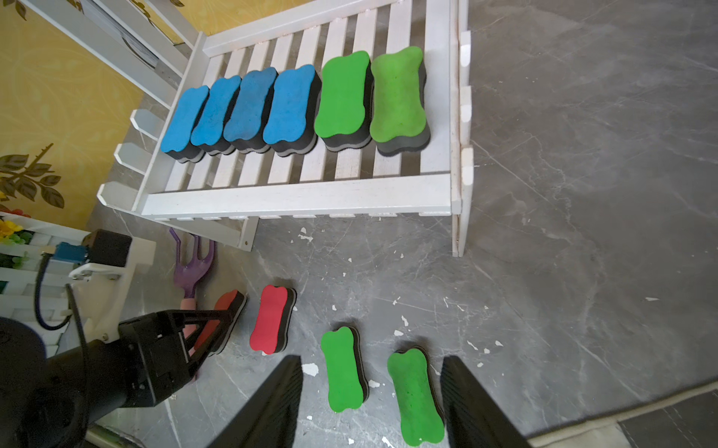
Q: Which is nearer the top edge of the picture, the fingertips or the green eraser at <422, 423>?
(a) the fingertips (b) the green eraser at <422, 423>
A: a
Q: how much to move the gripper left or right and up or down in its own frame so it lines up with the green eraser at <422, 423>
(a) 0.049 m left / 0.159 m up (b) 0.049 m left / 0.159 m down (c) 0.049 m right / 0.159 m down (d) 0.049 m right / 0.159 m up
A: c
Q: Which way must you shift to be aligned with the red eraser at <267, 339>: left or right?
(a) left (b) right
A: a
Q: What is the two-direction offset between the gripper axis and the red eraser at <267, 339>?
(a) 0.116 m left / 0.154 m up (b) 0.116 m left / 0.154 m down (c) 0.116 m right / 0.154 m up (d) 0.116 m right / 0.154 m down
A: b
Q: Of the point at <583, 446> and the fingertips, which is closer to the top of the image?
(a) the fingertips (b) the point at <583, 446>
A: a
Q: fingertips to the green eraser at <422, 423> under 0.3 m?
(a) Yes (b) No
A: a
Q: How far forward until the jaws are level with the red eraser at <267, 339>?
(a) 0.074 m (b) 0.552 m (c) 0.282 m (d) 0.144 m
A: d
